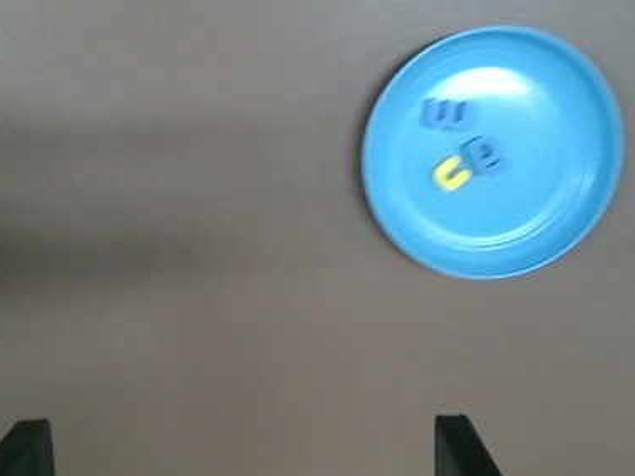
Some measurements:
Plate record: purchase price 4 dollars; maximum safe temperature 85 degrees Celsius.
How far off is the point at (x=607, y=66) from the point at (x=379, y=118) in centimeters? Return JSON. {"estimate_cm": 18.5}
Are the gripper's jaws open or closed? The gripper's jaws are open.
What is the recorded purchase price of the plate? 4 dollars
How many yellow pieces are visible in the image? One yellow piece
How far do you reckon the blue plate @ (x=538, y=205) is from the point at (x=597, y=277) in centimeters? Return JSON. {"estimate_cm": 8.6}
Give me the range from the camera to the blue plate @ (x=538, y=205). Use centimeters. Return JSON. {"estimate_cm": 53.1}
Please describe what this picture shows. The picture shows a round blue plate holding a few letter-shaped pieces on a plain brownish-grey surface, with two dark gripper fingers at the lower edge.
